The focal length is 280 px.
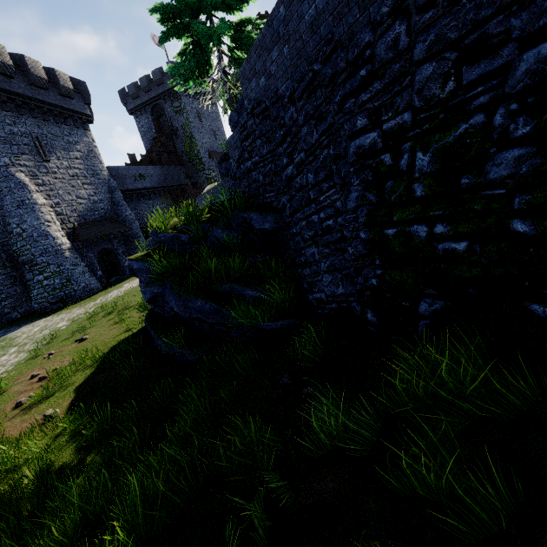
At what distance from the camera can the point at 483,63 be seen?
2728 millimetres

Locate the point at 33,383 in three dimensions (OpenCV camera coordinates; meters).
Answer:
(-7.78, 3.56, 8.99)

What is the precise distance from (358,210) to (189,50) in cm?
1208

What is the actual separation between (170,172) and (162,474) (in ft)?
132

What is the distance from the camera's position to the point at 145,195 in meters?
33.7

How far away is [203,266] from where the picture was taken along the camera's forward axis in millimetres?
7125

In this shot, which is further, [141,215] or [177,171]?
[177,171]

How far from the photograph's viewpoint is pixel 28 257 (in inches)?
736

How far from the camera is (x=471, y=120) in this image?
9.45 ft

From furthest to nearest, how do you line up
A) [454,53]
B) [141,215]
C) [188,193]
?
[188,193]
[141,215]
[454,53]

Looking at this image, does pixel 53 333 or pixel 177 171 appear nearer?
pixel 53 333

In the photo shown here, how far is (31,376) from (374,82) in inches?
497

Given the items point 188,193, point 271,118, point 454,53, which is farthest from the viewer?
point 188,193

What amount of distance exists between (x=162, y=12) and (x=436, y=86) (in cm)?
1268

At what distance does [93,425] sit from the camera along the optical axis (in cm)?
621

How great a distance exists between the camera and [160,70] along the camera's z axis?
38.8 metres

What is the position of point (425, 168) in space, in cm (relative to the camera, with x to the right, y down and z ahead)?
(185, -129, 340)

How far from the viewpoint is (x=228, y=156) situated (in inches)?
556

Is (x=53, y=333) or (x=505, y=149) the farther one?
(x=53, y=333)

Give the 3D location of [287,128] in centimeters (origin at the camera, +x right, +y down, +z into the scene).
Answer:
(33, -332, 634)

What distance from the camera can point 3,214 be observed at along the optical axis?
61.2 ft

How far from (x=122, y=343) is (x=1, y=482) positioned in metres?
5.20

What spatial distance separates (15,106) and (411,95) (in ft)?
87.1
